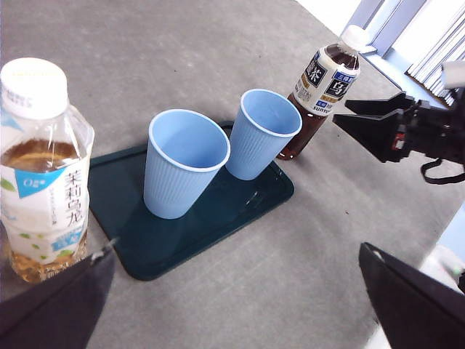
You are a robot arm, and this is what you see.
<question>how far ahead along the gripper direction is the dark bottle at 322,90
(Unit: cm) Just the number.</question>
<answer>33.6</answer>
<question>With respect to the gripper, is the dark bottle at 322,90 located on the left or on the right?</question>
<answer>right</answer>
